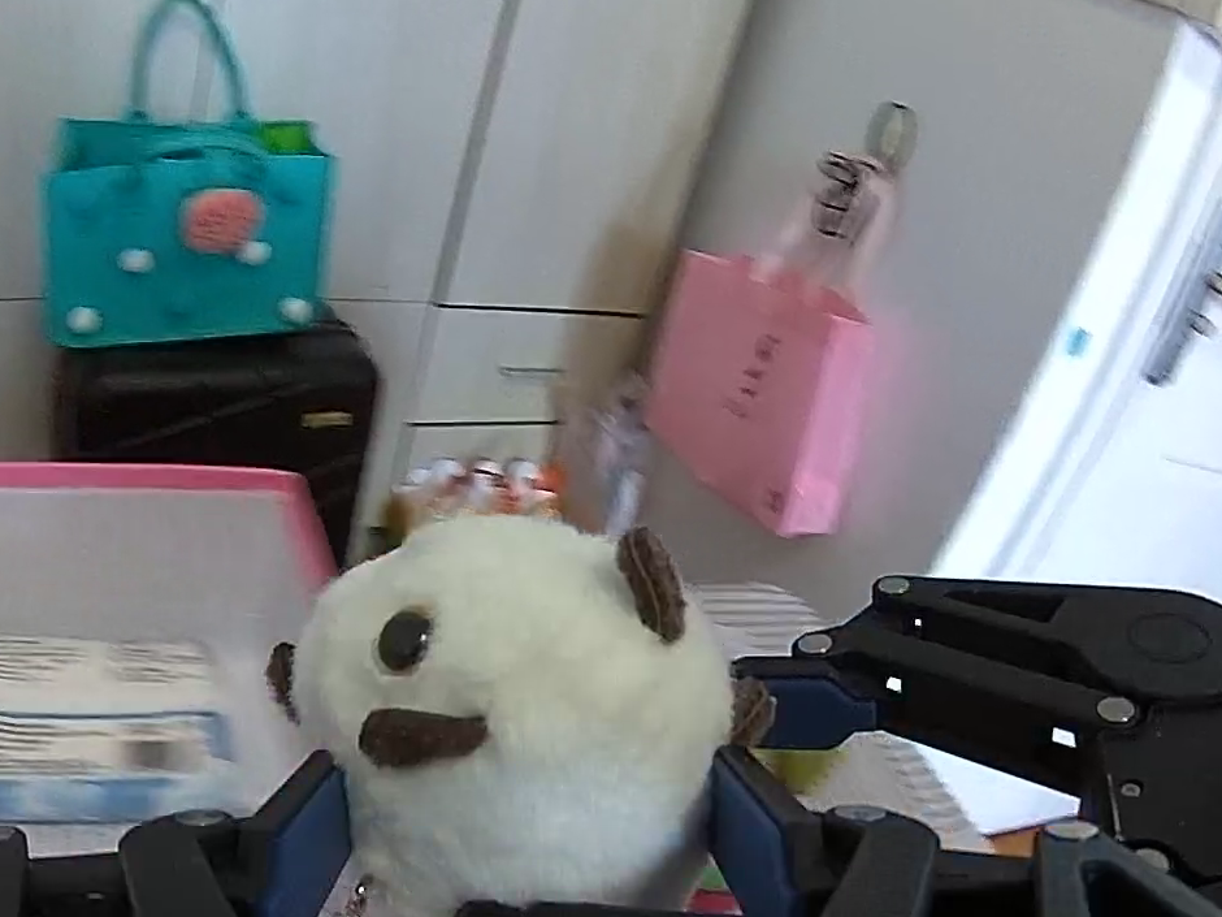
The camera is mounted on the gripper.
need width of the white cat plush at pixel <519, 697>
Around 6.2 cm across.
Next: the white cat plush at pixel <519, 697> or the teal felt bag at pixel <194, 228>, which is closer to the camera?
The white cat plush is in front.
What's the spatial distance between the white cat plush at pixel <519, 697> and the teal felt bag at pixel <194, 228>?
Looks like 85.8 cm.
